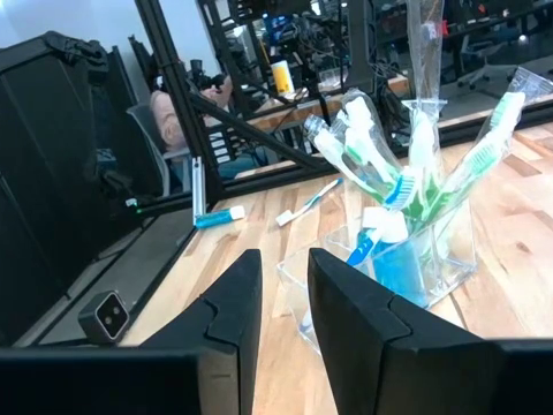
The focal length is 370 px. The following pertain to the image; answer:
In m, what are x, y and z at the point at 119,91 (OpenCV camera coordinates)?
(-1.516, -1.115, 3.548)

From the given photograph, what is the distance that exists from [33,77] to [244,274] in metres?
3.47

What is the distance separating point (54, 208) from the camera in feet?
8.99

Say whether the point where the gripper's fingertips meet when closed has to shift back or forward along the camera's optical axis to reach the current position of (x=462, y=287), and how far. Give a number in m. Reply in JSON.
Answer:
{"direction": "forward", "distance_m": 0.254}

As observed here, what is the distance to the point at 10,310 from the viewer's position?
7.240 feet

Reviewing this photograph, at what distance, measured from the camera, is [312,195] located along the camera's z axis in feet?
2.28

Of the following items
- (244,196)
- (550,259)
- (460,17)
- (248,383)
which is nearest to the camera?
(248,383)

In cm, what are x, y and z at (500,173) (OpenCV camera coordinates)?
(32.1, -4.9, 55.7)

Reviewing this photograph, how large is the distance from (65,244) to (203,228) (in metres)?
2.55

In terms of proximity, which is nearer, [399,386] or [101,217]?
[399,386]

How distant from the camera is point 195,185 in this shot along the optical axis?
76.6 cm

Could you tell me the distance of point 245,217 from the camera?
0.69 m

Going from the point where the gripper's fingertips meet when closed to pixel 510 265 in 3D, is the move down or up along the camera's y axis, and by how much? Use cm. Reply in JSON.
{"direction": "down", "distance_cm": 3.7}

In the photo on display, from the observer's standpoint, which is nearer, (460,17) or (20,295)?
(20,295)

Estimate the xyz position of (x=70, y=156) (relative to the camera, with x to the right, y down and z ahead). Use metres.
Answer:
(-1.702, -0.424, 3.023)

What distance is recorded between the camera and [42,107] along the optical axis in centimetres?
282.7

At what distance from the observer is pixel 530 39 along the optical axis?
4.36m

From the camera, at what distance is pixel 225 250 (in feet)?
1.92

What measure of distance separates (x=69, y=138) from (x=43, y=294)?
1.31 meters

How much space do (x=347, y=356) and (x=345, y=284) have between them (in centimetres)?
1.5

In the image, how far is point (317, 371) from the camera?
317mm

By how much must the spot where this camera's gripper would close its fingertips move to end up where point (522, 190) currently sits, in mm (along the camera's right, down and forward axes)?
(307, -40, 384)

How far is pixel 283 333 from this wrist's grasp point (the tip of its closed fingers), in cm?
28.4

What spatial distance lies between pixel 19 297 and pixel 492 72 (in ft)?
16.64

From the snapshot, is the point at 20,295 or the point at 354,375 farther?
the point at 20,295

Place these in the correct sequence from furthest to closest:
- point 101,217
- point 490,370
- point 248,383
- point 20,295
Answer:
point 101,217
point 20,295
point 248,383
point 490,370

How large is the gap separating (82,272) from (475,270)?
3.07m
